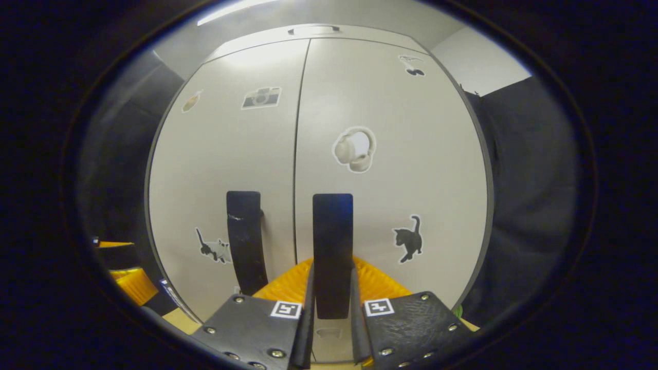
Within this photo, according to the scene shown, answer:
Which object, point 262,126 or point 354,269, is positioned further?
point 262,126

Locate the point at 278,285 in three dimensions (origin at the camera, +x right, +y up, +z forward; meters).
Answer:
(-0.037, -0.080, 0.096)

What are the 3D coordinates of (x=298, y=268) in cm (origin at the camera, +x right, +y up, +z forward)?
(-2.7, -7.7, 12.3)

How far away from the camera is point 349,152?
14.9cm

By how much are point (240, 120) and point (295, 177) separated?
10.2 cm

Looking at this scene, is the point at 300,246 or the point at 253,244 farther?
the point at 300,246

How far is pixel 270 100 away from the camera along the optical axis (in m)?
0.154

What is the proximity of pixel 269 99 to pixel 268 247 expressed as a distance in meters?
0.182

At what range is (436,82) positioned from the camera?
161 millimetres

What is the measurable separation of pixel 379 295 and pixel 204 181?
0.202 meters

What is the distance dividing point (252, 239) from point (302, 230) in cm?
4.6

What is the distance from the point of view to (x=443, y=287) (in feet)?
0.448

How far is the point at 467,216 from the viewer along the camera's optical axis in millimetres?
144

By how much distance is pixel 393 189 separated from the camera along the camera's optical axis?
146 mm

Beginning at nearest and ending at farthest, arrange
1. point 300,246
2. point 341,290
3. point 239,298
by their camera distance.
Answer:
point 239,298, point 341,290, point 300,246

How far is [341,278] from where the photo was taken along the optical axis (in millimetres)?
116

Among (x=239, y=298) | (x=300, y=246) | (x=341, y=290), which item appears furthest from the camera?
(x=300, y=246)

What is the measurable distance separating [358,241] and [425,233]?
0.073m

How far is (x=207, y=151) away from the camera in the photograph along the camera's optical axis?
5.75 inches

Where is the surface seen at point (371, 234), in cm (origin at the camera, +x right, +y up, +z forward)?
(3.8, -4.8, 14.3)

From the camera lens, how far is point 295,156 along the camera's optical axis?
0.488 ft

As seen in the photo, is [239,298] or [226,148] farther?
[226,148]

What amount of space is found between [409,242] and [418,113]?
163mm
